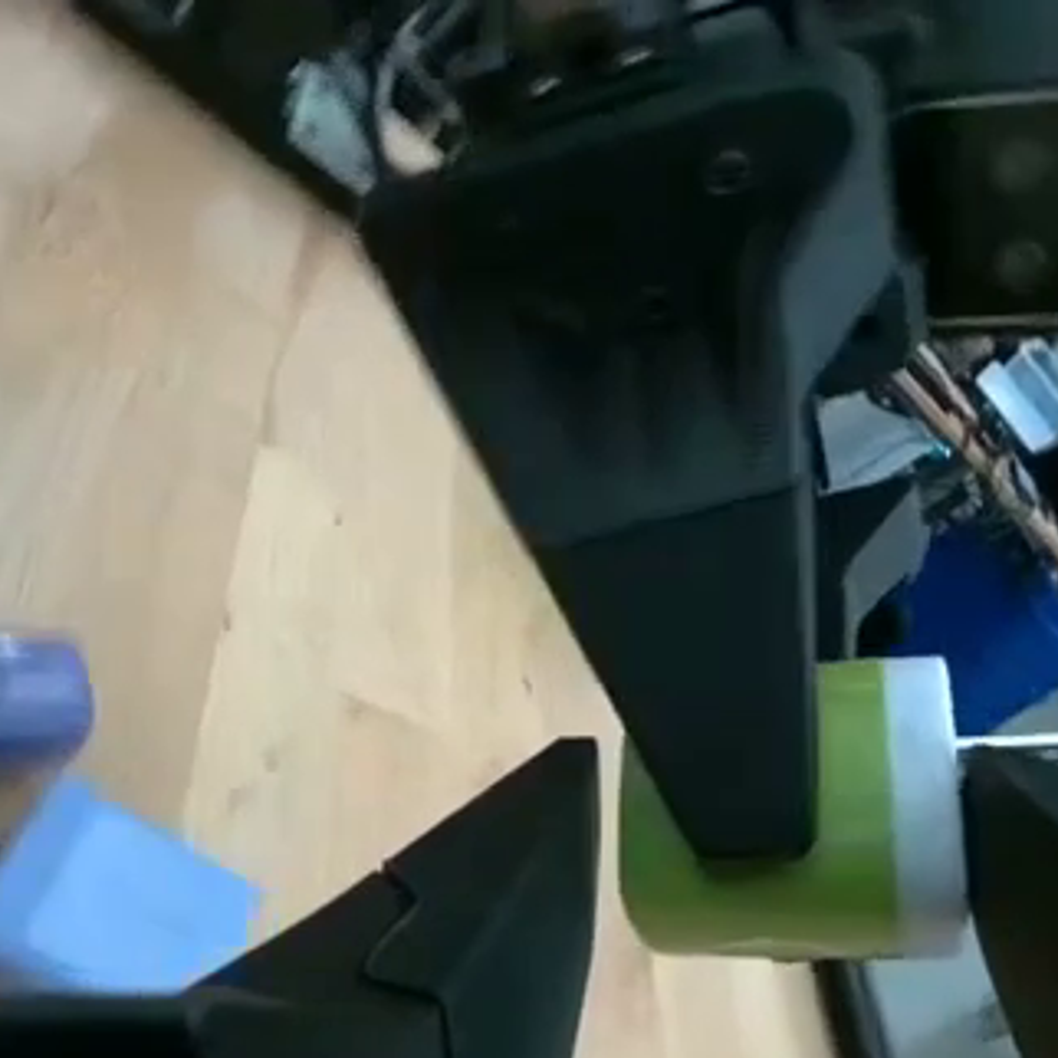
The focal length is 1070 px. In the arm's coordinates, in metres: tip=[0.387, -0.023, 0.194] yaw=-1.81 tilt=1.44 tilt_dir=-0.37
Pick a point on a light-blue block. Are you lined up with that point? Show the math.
Light-blue block: at (110, 915)
Spot straight below the gripper: (776, 779)
Error right in the image ≈ -0.021 m
Error up in the image ≈ 0.074 m (measured in the arm's xy plane; from this camera angle, the point appears below the landing spot)
Image right, in the arm's axes = (cos(yaw), sin(yaw)) = (cos(-1.81), sin(-1.81)) = (-0.237, -0.972)
Image up, in the arm's axes = (-sin(yaw), cos(yaw)) = (0.972, -0.237)
Move = error right · image right + error up · image up = -0.021 · (-0.237, -0.972) + 0.074 · (0.972, -0.237) = (0.077, 0.003) m
Target = tip + move = (0.387, -0.023) + (0.077, 0.003) = (0.464, -0.020) m
Distance to move = √(0.077² + 0.003²) = 0.077 m
Lined up (within 0.02 m)? 0.077 ≥ 0.02, so no
